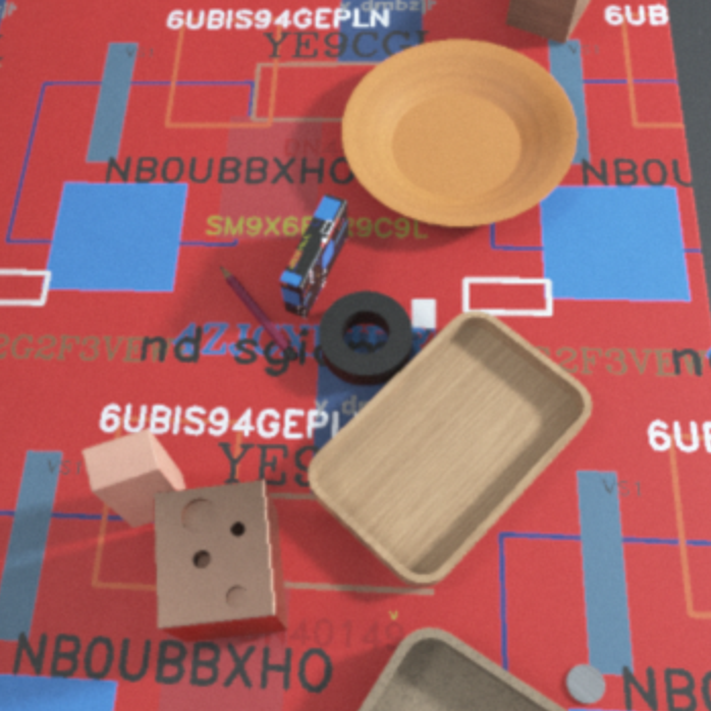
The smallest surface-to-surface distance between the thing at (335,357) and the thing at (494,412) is 0.2 inches.
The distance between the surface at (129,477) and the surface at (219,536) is 2.3 inches.
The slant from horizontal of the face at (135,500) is 90 degrees.
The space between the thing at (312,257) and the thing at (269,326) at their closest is 0.5 inches.
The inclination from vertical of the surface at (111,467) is 90 degrees.
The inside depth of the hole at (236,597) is 0.2 inches.
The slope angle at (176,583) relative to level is 0 degrees.
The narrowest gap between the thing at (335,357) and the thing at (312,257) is 0.6 inches.
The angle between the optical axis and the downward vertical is 25 degrees.
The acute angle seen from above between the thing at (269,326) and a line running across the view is 53 degrees.
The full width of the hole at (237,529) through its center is 0.3 inches.
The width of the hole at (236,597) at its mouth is 0.5 inches.
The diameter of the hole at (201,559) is 0.4 inches.
